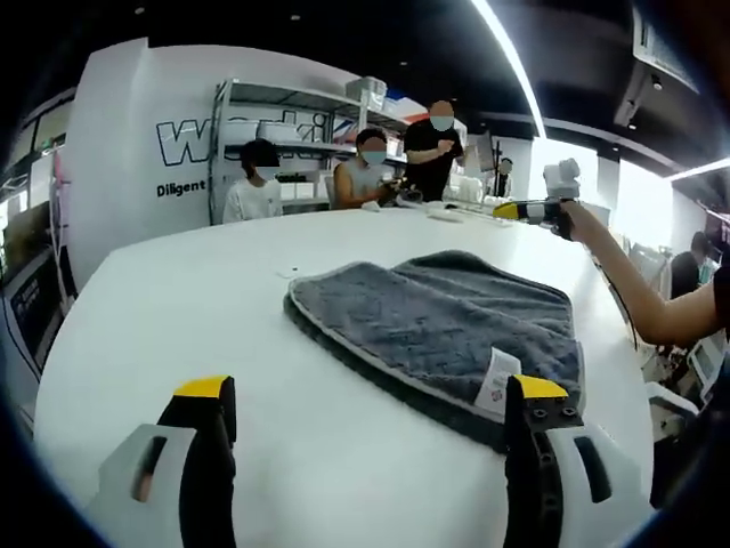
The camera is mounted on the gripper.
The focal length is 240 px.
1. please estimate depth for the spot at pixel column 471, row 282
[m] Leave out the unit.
0.391
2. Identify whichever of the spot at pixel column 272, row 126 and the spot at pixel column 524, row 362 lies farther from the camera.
spot at pixel column 272, row 126
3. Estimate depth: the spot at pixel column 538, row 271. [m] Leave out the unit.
0.504
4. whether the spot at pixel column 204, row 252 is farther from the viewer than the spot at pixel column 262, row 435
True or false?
true
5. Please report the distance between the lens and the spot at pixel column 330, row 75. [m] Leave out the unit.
2.399
